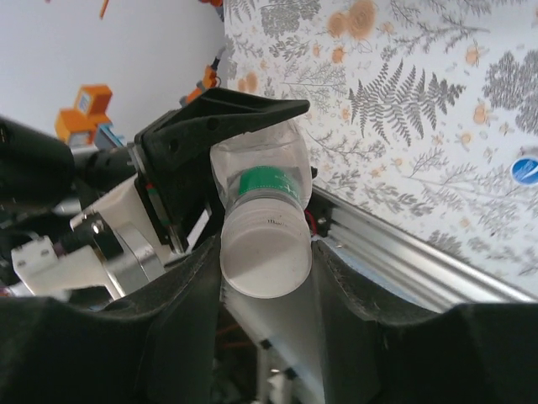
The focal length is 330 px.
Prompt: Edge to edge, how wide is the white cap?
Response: 37 mm.

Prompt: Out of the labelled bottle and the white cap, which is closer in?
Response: The white cap.

